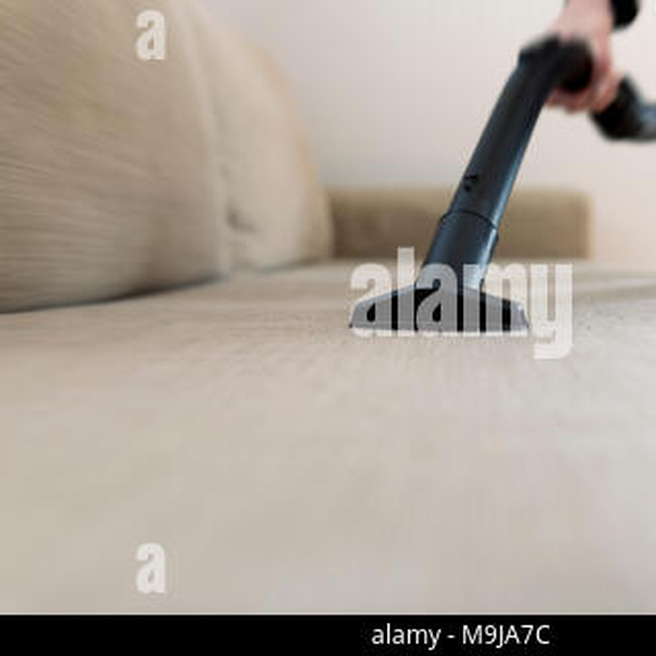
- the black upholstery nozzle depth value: 83.0 cm
